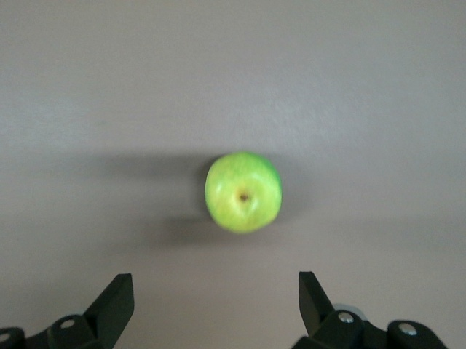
**Question:** Quick check: width of the apple?
A: 0.039m
B: 0.075m
C: 0.020m
**Answer:** B

